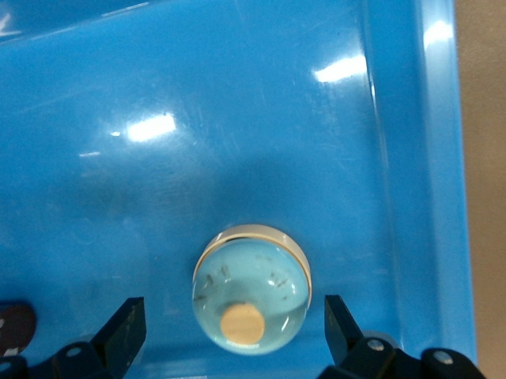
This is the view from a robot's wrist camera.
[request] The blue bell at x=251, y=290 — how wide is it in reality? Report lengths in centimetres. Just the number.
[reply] 5.9
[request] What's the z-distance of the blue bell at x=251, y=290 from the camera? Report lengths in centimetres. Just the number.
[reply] 13.9
